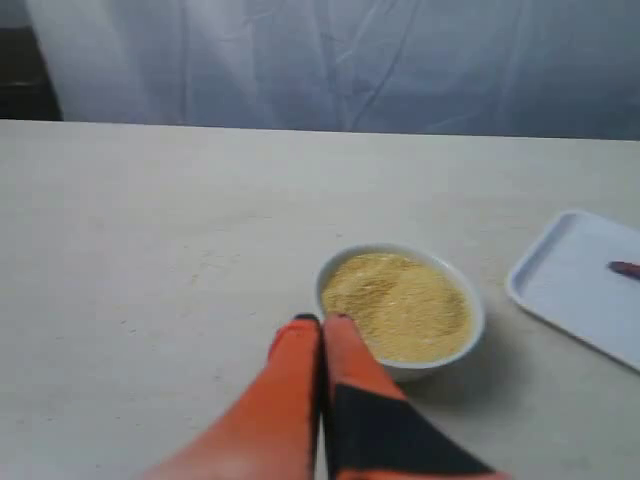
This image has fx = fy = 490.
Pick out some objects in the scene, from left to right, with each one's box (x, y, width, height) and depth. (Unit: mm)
white tray: [507, 211, 133, 159]; 472 mm
dark red object: [608, 261, 32, 19]; 476 mm

